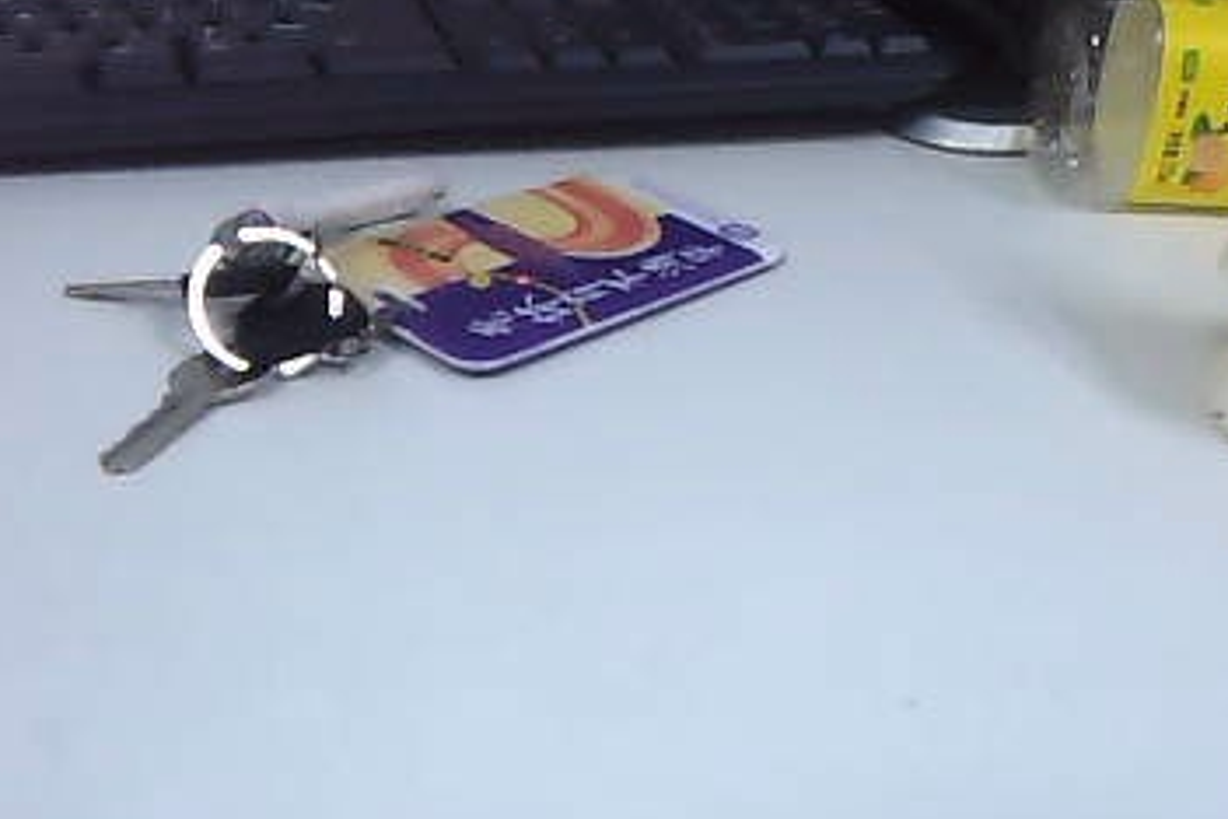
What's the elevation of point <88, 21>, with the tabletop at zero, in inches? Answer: approx. 1.0 inches
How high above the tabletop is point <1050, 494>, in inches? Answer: approx. 0.0 inches
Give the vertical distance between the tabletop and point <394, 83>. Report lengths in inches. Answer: approx. 0.8 inches
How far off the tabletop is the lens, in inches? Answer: approx. 7.0 inches
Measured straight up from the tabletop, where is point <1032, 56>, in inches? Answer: approx. 0.9 inches
